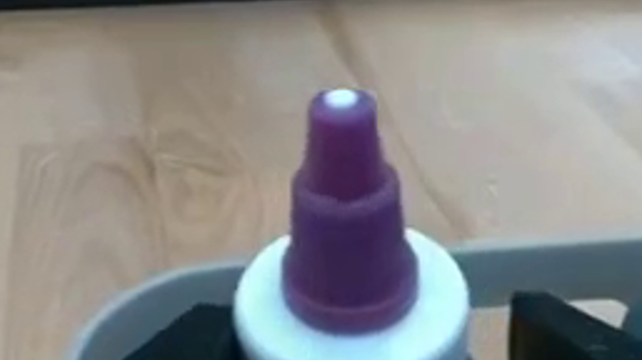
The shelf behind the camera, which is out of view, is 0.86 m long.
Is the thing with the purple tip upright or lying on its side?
Standing upright
Please compare the purple-tipped bottle at [348, 311] and the tray at [133, 318] and say which is nearer to the camera.
purple-tipped bottle
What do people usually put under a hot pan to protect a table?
A trivet or heat mat
I need to know which of point [136, 43] and point [91, 178] is farther from the camera.
point [136, 43]
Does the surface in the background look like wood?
Yes, it has wood grain
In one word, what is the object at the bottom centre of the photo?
Bottle
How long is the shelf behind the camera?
The shelf behind the camera is 0.86 m long.
